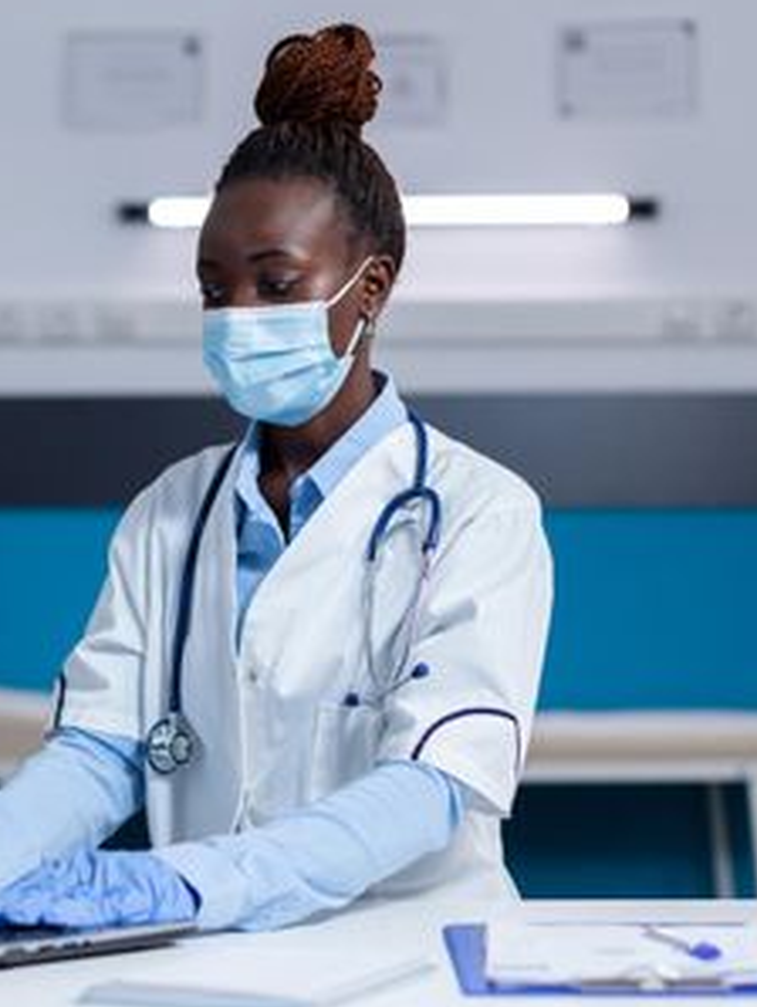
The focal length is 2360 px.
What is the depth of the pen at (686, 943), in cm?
136.4
